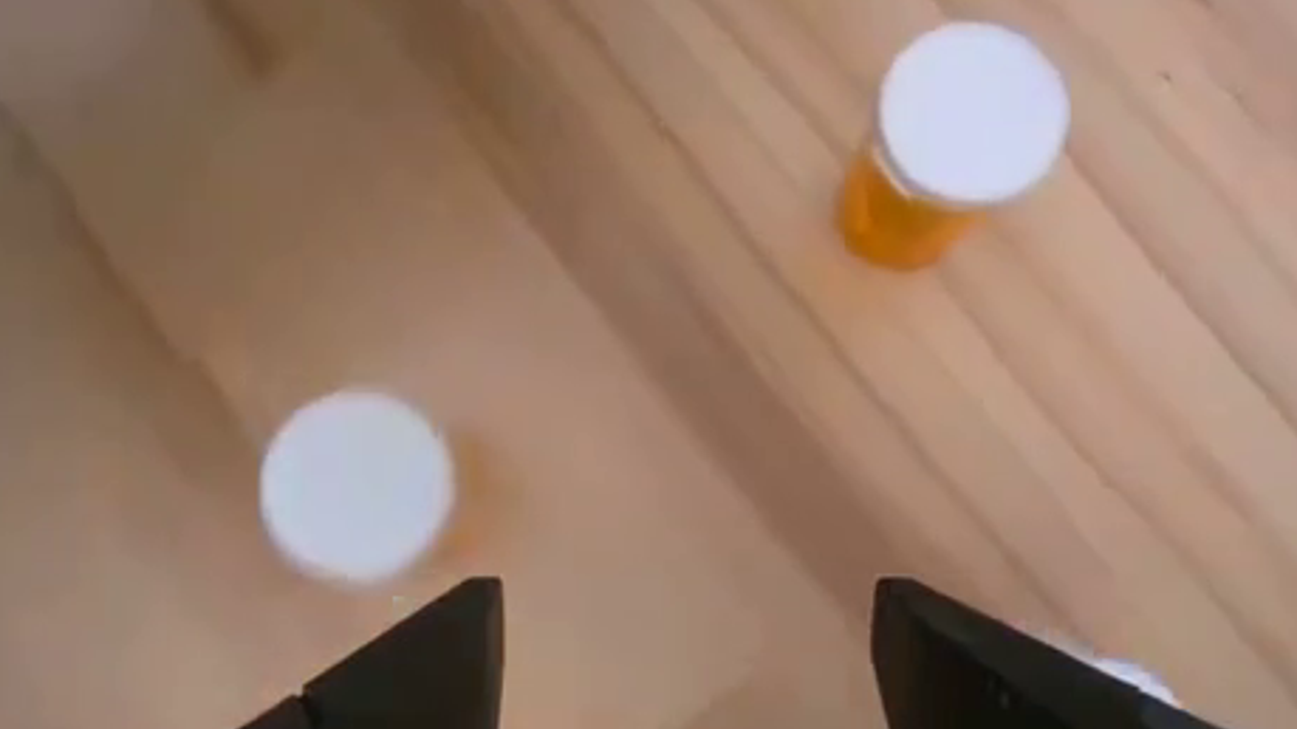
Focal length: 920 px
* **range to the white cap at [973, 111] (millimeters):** 218
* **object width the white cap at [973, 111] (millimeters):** 45
